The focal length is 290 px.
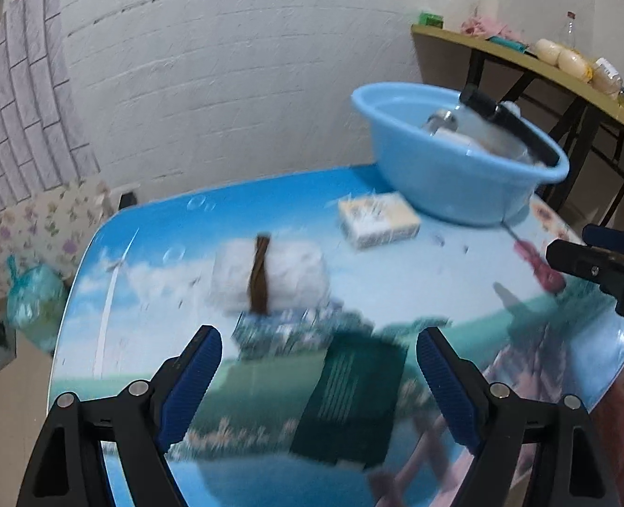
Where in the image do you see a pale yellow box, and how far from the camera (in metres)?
[379,220], 0.238 metres

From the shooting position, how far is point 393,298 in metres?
0.21

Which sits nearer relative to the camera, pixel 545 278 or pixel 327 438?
pixel 327 438

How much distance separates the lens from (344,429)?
13.6cm

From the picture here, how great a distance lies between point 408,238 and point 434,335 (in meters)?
0.16

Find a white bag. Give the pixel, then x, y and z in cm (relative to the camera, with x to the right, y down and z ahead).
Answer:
(279, 276), at (-2.2, 1.5, 19.1)

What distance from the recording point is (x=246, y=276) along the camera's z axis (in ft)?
0.60

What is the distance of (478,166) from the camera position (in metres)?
0.19

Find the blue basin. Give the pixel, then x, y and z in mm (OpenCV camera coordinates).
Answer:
(452, 178), at (119, -64, 217)

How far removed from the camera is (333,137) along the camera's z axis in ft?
2.52

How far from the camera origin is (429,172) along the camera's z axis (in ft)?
0.75

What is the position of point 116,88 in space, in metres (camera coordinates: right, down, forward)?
(-0.470, -0.393, 0.479)

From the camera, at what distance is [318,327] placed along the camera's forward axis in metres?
0.19

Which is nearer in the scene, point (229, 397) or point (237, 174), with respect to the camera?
point (229, 397)

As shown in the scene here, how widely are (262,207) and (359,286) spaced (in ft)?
0.44

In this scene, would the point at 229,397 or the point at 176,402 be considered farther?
the point at 229,397

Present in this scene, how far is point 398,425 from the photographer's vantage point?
14.1 cm

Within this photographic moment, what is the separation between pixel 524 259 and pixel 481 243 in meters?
0.05

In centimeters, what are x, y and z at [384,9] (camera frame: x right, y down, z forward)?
(18.1, -62.5, 51.6)

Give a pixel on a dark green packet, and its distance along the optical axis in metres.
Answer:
(349, 406), 0.144 metres

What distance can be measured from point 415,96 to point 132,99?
625 millimetres

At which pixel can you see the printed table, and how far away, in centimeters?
(410, 294), 20.8 centimeters
